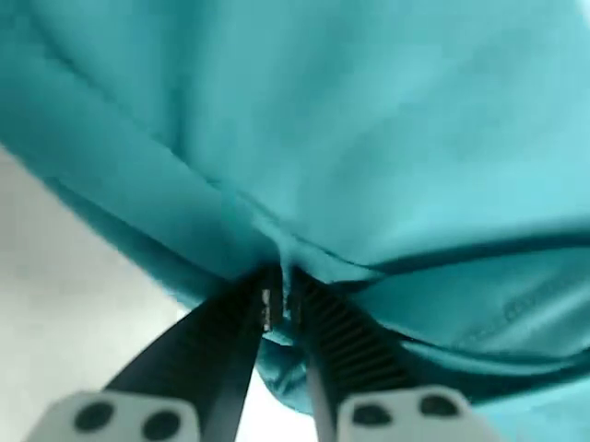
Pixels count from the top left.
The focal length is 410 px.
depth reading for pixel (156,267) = 13.1 cm
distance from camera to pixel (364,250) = 13.1 cm
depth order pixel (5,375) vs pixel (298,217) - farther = pixel (5,375)
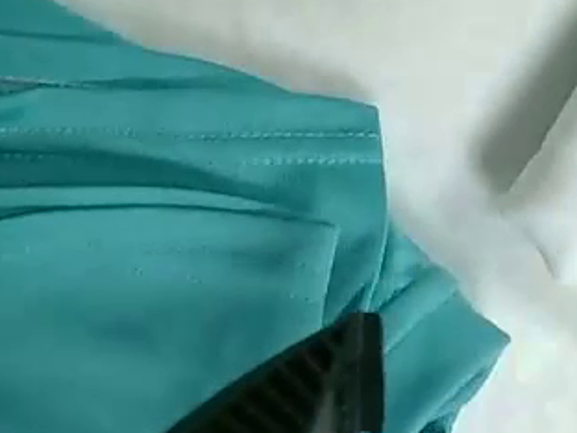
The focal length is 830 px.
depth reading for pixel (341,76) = 20.1 cm
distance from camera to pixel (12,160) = 20.2 cm
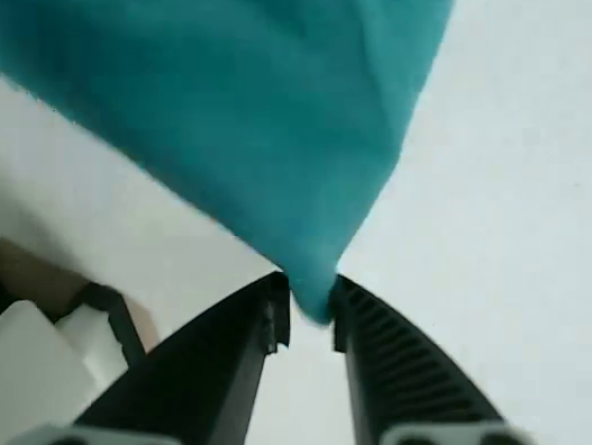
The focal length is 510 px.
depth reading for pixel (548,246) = 14.7 cm
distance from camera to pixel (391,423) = 8.2 cm
